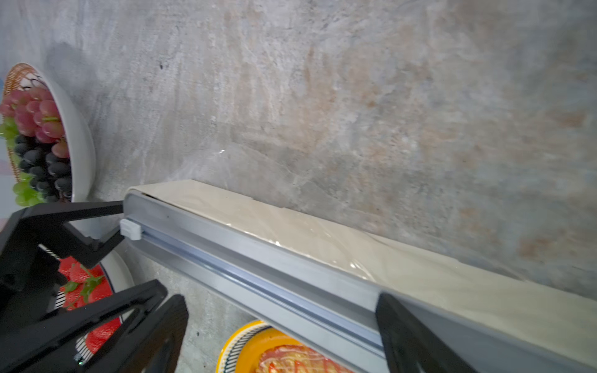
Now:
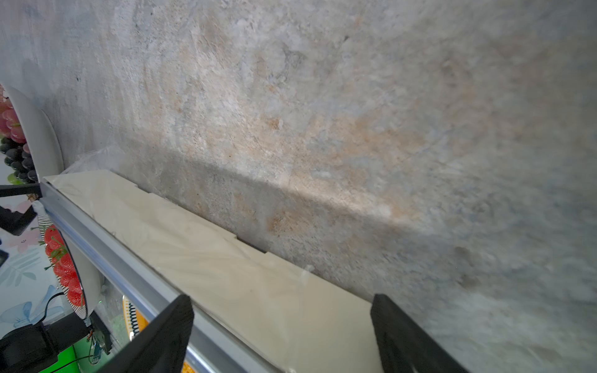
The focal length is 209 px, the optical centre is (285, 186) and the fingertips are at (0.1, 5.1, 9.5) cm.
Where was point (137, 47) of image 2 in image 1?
[303, 27]
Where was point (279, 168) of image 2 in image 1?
[565, 175]
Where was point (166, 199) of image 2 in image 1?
[310, 215]
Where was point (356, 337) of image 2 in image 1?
out of view
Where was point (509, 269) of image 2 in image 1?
out of view
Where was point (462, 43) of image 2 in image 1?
out of view
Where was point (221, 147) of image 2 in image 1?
[447, 150]
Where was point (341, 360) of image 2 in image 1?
out of view
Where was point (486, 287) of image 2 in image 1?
out of view
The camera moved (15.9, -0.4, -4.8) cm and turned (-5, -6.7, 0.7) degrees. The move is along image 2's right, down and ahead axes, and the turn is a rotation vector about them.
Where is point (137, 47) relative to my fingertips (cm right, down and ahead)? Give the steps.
Same point in image 1: (303, 27)
Lens distortion: small
With the camera's turn undone = (303, 27) rotated by (5, 6.7, -0.7) degrees = (328, -8)
Parallax in x = 328 - 137 = 191 px
Pixels from centre = 328 - 285 = 43 px
Depth = (focal length · move right - pixels from centre · move ahead) / parallax = (209 · 15.9 - 43 · (-4.8)) / 191 = (3323.1 - (-206.4)) / 191 = 3529.5 / 191 = 18.5 cm
Right of the camera ≈ -13.1 cm
Down from the camera ≈ -11.5 cm
Offset = (right, down, depth) - fingertips = (-13.1, -11.5, 18.5) - (0.1, 5.1, 9.5) = (-13.2, -16.6, 9.0) cm
Between the fingers? no
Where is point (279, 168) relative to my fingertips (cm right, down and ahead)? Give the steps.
Same point in image 1: (565, 175)
Lens distortion: small
With the camera's turn undone = (565, 175) rotated by (5, 6.7, -0.7) degrees = (650, 148)
Parallax in x = 650 - 279 = 371 px
Pixels from centre = 650 - 285 = 365 px
Depth = (focal length · move right - pixels from centre · move ahead) / parallax = (209 · 15.9 - 365 · (-4.8)) / 371 = (3323.1 - (-1752)) / 371 = 5075.1 / 371 = 13.7 cm
Right of the camera = (x - centre x) · depth / focal length = (279 - 285) · 13.7 / 209 = -0.4 cm
Down from the camera = (y - centre y) · depth / focal length = (168 - 186) · 13.7 / 209 = -1.2 cm
Offset = (right, down, depth) - fingertips = (-0.4, -1.2, 13.7) - (0.1, 5.1, 9.5) = (-0.5, -6.3, 4.2) cm
Between the fingers? no
